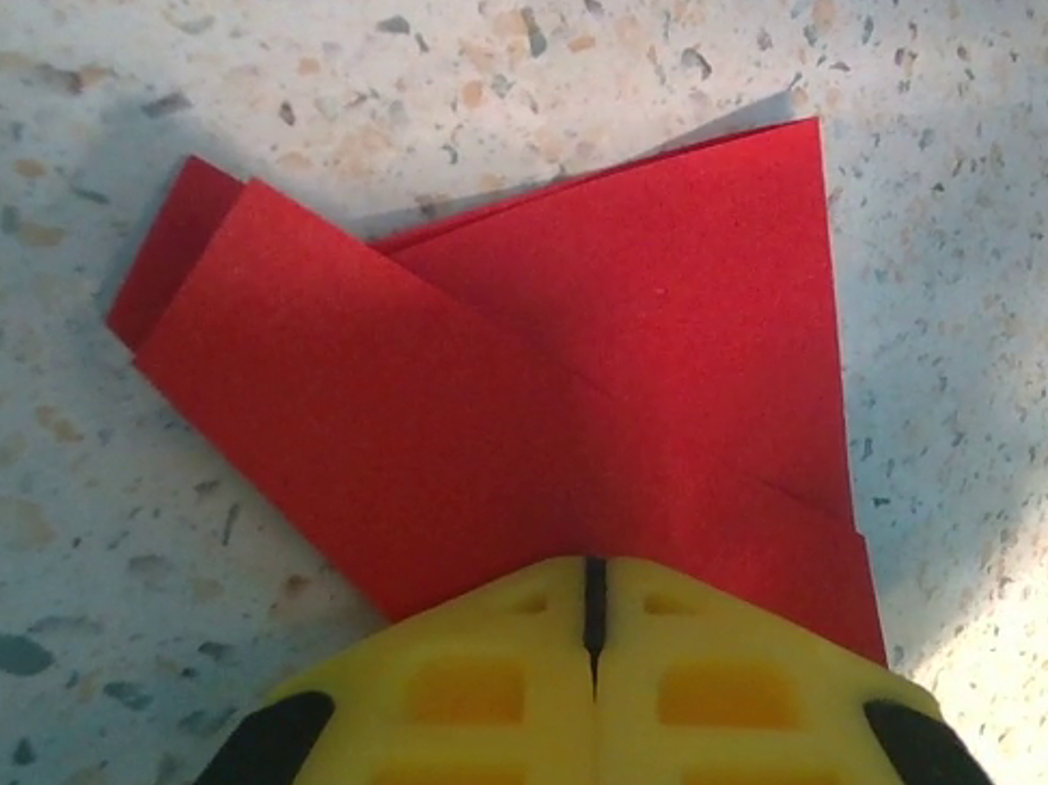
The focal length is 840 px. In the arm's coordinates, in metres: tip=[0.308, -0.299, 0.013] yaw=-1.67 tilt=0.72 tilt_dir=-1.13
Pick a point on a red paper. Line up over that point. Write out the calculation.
Red paper: at (587, 363)
Spot straight below the gripper: (578, 593)
Error right in the image ≈ -0.001 m
Error up in the image ≈ 0.027 m
Image right, in the arm's axes = (cos(yaw), sin(yaw)) = (cos(-1.67), sin(-1.67)) = (-0.099, -0.995)
Image up, in the arm's axes = (-sin(yaw), cos(yaw)) = (0.995, -0.099)
Move = error right × image right + error up × image up = -0.001 × (-0.099, -0.995) + 0.027 × (0.995, -0.099) = (0.027, -0.002) m
Goal = tip + move = (0.308, -0.299) + (0.027, -0.002) = (0.335, -0.301) m
Length of the move = √(0.027² + (-0.002)²) = 0.027 m
Lined up before the move (within 0.02 m)? 0.027 ≥ 0.02, so no
